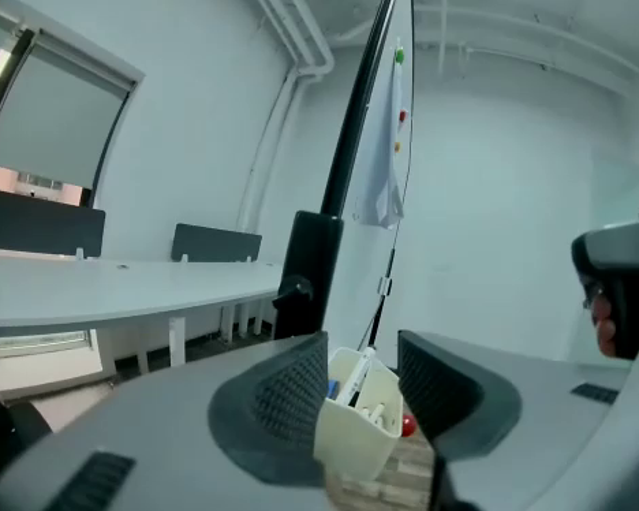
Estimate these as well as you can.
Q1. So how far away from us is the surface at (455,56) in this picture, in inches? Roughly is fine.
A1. The depth is 50 in.

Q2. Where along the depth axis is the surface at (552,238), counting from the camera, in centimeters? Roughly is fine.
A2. About 104 cm from the camera.

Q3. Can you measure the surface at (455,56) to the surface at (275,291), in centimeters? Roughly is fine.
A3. About 282 cm, straight-line.

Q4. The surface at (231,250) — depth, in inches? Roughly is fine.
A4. Somewhere near 64 in.

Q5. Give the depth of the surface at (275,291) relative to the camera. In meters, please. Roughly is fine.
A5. It's about 1.31 m away.

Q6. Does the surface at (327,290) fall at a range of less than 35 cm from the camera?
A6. yes

